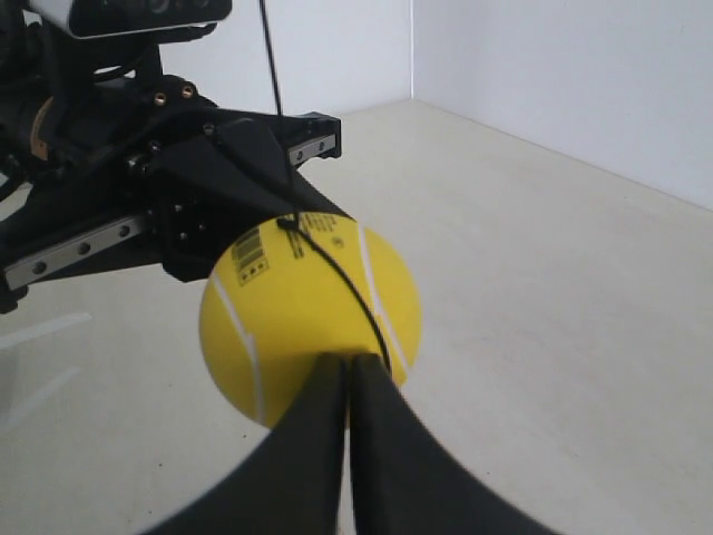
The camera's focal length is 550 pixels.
Query: In this picture, how far from the camera is the surface at <510, 360>? (in centimetres) A rough figure will do.
Result: 39 cm
Query: need distance the surface at <696, 226> to the surface at <543, 280>
(in centimetres) A rough figure will do.
Result: 18 cm
Query: I want to know how far the surface at <510, 360> is from the surface at <285, 390>. (in centimetres) A rough figure will do.
Result: 31 cm
Query: Camera-wise, the surface at <52, 246> or the surface at <377, 60>, which is closer?
Result: the surface at <52, 246>
Query: Give the depth of the surface at <543, 280> relative to the camera. (in centimetres) A rough figure will do.
Result: 47 cm
Query: Of the surface at <637, 299> and the surface at <285, 390>, which lies nearer to the camera?
Result: the surface at <285, 390>
Query: Quick check: how far is the surface at <637, 299> from the surface at <377, 60>? (in centimetres) A rough figure will do.
Result: 59 cm
